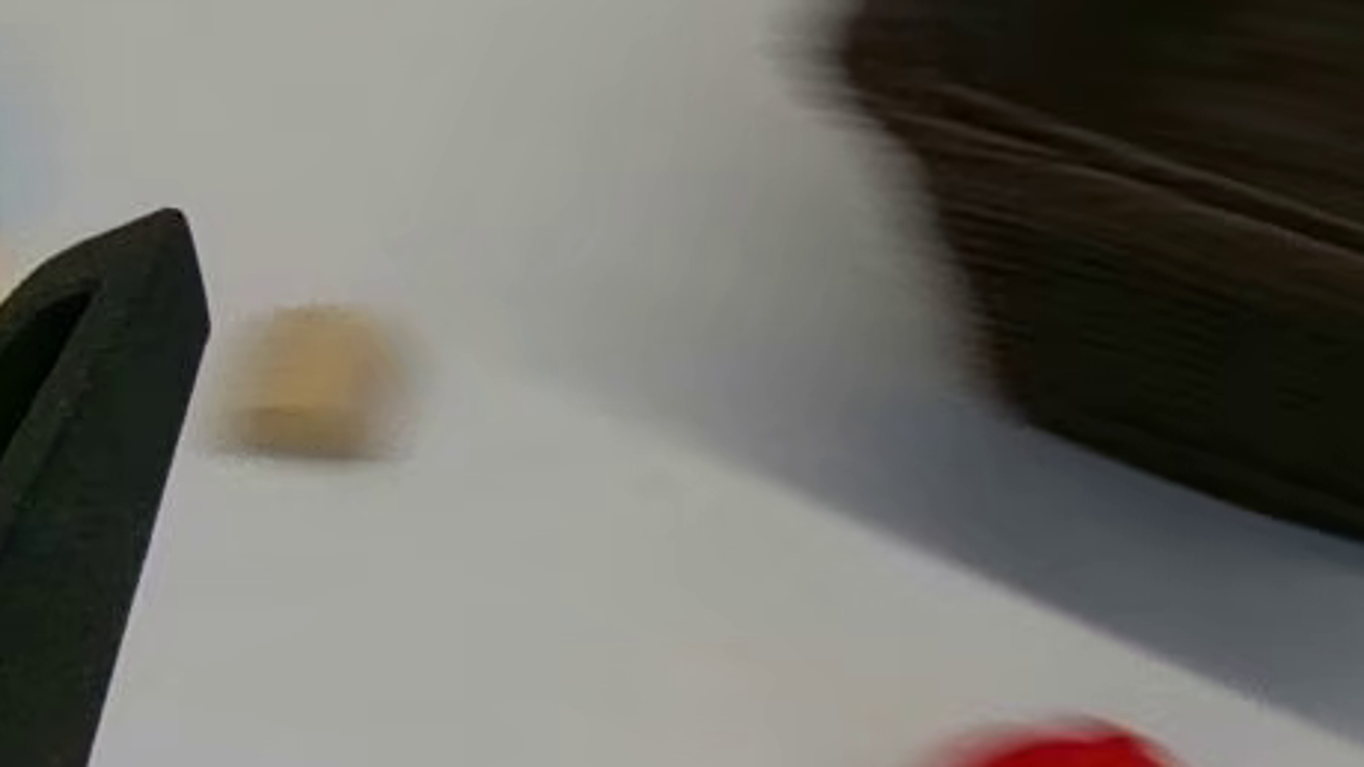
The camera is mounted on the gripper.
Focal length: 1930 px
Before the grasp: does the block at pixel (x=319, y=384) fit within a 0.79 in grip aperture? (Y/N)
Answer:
N
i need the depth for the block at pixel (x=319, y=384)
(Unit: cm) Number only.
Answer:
42.2
